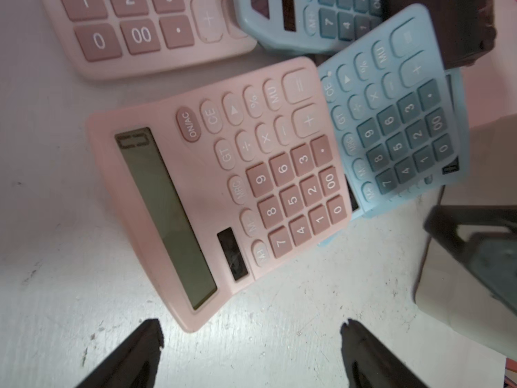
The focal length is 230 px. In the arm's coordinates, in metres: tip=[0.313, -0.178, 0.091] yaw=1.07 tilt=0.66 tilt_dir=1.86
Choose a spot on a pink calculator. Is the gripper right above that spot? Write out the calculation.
Pink calculator: pixel (221, 192)
Going straight down, the gripper lands at: (210, 293)
Error right in the picture ≈ 0.006 m
Error up in the picture ≈ 0.055 m
Picture right, in the arm's axes = (cos(yaw), sin(yaw)) = (cos(1.07), sin(1.07)) = (0.480, 0.877)
Picture up, in the arm's axes = (-sin(yaw), cos(yaw)) = (-0.877, 0.480)
Move = error right * picture right + error up * picture up = 0.006 * (0.480, 0.877) + 0.055 * (-0.877, 0.480) = (-0.045, 0.032) m
Target = tip + move = (0.313, -0.178) + (-0.045, 0.032) = (0.268, -0.146) m
Length of the move = sqrt((-0.045)^2 + 0.032^2) = 0.055 m
Lined up (within 0.02 m)? 0.055 >= 0.02, so no
